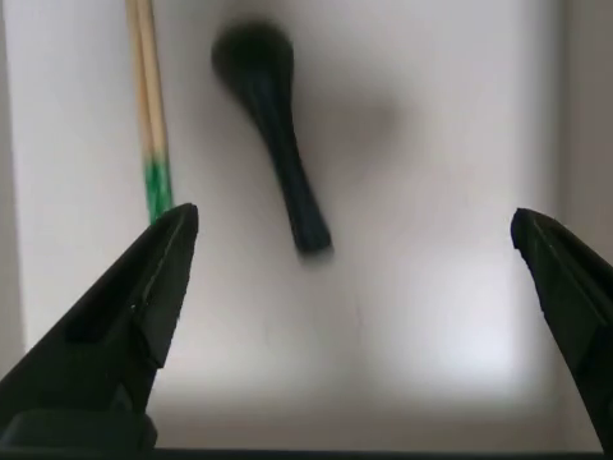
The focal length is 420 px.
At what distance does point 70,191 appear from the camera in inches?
10.17

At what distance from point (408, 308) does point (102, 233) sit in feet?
0.62

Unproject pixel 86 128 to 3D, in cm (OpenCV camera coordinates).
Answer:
(-13.2, -6.1, 25.8)

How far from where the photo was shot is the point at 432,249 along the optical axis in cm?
25.3

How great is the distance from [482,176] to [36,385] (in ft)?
0.79

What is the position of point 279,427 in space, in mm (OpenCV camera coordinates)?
(-17, 121, 259)

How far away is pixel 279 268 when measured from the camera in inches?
10.17

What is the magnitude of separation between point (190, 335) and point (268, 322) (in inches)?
1.89

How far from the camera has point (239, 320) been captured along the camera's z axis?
0.26m

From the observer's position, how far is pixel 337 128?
253mm

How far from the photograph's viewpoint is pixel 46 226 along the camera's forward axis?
258 mm

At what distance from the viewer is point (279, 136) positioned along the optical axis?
9.63 inches

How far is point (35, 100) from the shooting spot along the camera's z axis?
25.5 centimetres

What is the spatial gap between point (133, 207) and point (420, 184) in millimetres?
174

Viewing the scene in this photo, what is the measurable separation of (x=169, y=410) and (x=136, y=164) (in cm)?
15.1

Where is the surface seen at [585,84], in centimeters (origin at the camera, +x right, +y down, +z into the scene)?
(15.1, -7.9, 22.0)

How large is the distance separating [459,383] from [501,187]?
0.12 m

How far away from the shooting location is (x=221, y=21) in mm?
248
